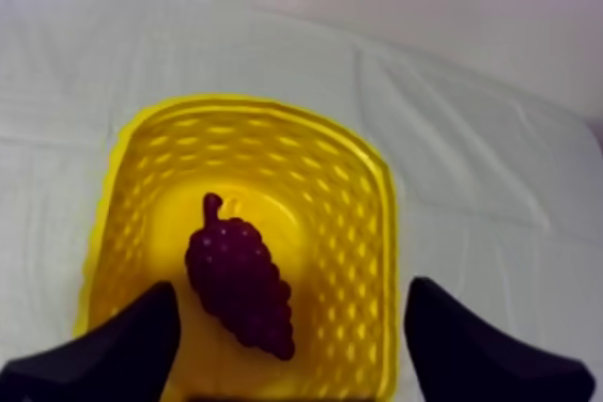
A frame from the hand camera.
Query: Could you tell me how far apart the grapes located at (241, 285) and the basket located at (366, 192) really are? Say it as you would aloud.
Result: Twelve centimetres
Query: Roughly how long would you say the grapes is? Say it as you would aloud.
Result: Thirteen centimetres
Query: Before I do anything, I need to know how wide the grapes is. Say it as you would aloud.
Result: Seven centimetres
